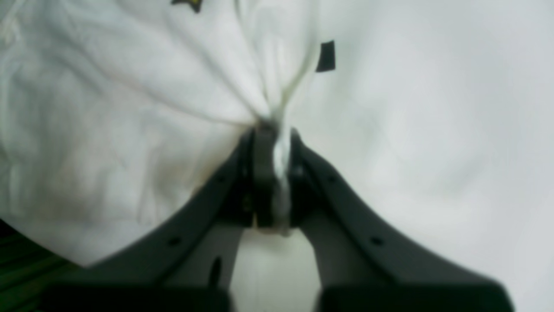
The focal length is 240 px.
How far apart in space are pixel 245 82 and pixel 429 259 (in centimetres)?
10.8

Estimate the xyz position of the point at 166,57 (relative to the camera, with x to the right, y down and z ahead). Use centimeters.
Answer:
(-6.3, -5.6, 13.4)

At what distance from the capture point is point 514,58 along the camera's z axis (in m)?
0.151

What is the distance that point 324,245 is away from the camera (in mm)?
79

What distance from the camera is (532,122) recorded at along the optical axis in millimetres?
153

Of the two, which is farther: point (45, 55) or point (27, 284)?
point (27, 284)

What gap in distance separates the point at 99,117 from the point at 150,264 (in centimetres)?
12.8

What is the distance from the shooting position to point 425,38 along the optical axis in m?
0.151

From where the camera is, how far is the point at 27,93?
0.457 feet

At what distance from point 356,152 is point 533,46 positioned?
0.436 ft

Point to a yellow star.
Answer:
[192, 1]

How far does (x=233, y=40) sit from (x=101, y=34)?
0.078 meters

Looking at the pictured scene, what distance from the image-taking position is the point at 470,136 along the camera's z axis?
0.509 feet

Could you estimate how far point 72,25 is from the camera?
134mm

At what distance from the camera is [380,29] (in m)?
0.151

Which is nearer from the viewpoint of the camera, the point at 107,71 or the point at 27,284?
the point at 107,71

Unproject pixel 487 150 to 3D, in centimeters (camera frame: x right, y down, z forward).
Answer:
(13.8, -0.4, 15.5)
